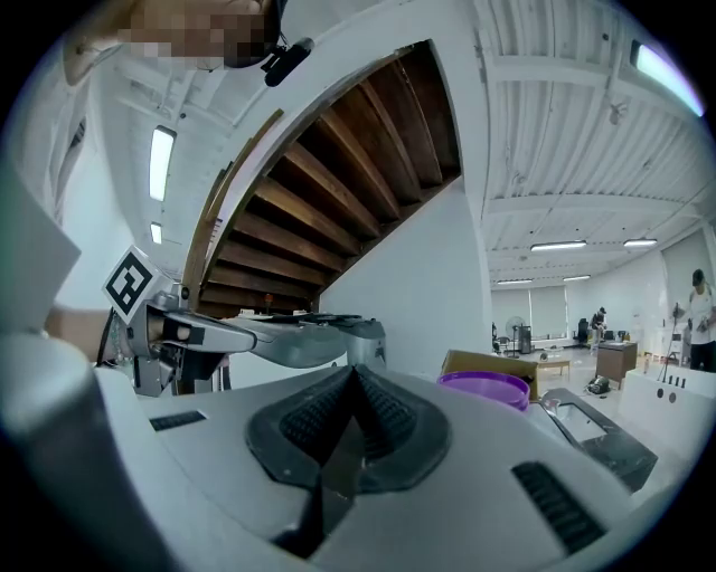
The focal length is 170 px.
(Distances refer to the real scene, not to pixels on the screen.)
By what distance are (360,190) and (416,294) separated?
1.038m

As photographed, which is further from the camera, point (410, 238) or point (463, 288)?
point (410, 238)

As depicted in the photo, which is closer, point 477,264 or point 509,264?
point 477,264

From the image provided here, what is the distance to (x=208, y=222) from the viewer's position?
1103 mm

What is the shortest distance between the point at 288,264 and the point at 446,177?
182.1cm

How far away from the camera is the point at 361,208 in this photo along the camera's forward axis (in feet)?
4.648

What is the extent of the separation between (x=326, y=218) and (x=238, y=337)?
1.354 m

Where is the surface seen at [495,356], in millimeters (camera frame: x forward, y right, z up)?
(775, 784, -432)

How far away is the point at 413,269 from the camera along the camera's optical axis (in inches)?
61.52

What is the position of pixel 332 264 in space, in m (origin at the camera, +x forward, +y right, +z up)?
(1.771, -0.285, 0.197)

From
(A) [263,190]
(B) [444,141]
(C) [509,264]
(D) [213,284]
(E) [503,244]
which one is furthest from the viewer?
(C) [509,264]

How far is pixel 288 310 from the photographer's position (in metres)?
1.929

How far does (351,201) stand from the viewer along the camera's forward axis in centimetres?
128.6

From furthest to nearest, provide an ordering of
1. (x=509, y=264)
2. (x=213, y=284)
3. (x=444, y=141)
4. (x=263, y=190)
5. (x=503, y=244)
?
(x=509, y=264) > (x=503, y=244) > (x=213, y=284) > (x=444, y=141) > (x=263, y=190)

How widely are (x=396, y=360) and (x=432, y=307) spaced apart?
23.94 inches

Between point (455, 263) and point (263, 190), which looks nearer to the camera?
point (263, 190)

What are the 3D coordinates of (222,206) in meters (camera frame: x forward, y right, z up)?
(1.196, -1.242, 0.693)

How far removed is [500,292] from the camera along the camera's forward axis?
185.28 inches

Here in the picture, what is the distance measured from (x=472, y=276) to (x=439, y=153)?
118.2 centimetres

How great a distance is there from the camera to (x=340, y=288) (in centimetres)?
190.4

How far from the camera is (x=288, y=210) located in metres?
1.043

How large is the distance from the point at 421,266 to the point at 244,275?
164.8 centimetres

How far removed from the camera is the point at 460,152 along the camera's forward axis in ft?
3.617
